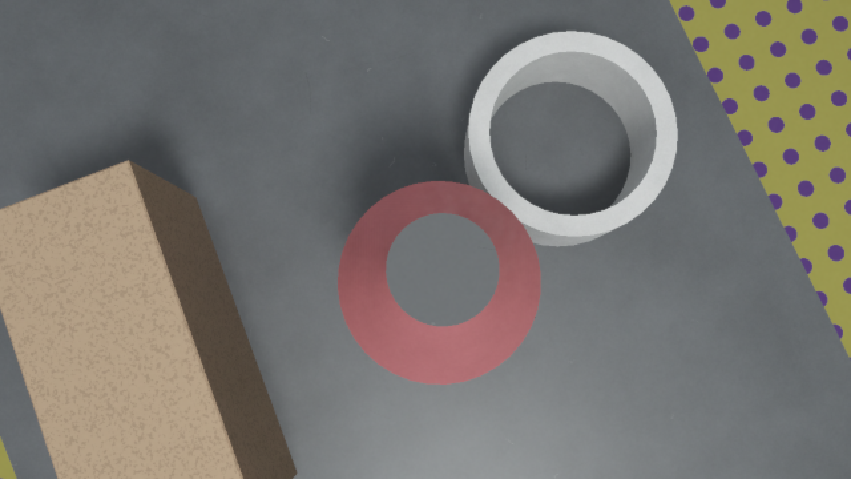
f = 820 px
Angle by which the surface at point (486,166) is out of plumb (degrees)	90 deg
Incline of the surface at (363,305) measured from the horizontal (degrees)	62 deg
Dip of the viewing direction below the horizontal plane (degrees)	84 deg
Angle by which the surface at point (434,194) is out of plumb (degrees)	28 deg
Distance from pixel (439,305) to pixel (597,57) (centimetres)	21cm
